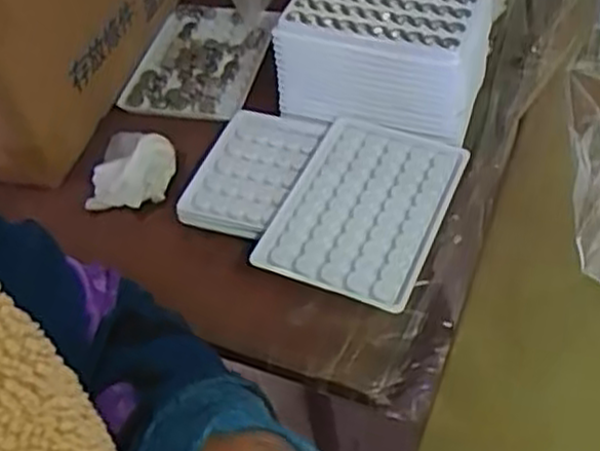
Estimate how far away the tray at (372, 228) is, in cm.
46.7
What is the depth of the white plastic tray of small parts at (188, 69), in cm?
59.4
